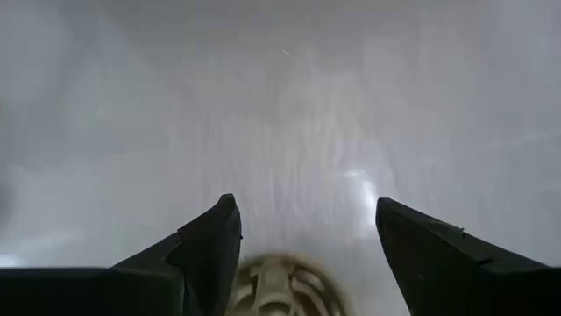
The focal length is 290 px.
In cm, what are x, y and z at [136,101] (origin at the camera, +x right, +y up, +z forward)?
(-12.9, 5.2, 24.6)

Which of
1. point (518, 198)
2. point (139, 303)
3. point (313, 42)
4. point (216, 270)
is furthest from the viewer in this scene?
point (313, 42)

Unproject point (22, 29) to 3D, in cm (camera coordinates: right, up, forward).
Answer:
(-26.0, 13.0, 27.8)

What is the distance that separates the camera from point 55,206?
220 millimetres

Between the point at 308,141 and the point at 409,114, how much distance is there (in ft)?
0.276

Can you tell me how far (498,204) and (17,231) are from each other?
0.359 meters

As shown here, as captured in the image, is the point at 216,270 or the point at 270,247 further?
the point at 270,247

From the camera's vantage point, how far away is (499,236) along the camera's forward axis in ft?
0.627

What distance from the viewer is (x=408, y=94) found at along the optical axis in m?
0.231

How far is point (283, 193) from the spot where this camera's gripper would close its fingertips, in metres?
0.104

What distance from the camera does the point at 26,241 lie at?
213 millimetres

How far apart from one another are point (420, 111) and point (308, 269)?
0.151 metres

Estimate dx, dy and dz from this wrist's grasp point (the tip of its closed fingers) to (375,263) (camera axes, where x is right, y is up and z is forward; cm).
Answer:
(5.2, -5.2, 8.2)

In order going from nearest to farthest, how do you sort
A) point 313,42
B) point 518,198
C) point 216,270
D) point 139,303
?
point 139,303 < point 216,270 < point 518,198 < point 313,42

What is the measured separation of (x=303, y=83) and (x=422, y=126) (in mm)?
101

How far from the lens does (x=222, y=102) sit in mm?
241

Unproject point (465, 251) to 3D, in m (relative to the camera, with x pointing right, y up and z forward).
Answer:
(0.041, -0.021, 0.063)

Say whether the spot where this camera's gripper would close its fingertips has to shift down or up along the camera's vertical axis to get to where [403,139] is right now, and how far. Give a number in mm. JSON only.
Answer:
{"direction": "up", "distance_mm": 35}

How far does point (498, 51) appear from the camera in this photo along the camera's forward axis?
23.8cm

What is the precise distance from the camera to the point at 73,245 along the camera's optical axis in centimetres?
21.0

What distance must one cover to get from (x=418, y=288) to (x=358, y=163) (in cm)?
14.2

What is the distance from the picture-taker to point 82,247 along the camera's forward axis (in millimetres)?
209

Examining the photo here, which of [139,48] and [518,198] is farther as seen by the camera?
[139,48]

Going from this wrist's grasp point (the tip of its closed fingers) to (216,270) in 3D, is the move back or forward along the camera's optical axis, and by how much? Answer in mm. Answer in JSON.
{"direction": "back", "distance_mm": 31}

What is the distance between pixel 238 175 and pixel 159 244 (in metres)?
0.152

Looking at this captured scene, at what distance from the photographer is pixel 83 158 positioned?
232 millimetres
